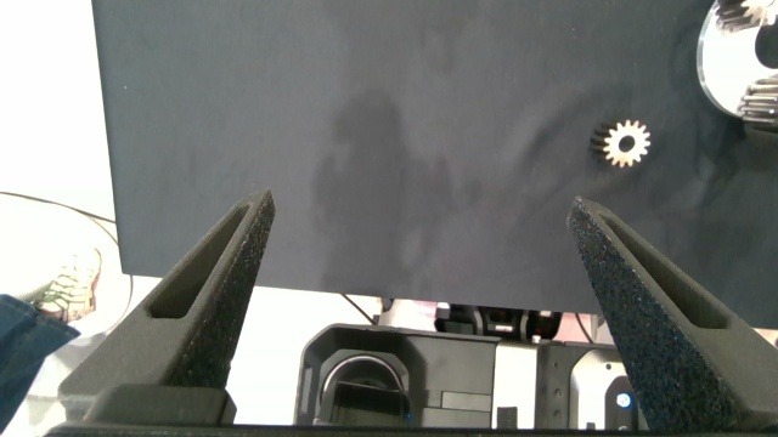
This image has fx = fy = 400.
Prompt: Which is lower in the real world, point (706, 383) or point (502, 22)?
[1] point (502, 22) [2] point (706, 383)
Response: 1

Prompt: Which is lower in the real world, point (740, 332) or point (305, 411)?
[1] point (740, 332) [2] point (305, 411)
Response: 2

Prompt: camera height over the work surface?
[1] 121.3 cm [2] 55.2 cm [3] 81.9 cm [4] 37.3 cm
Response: 4

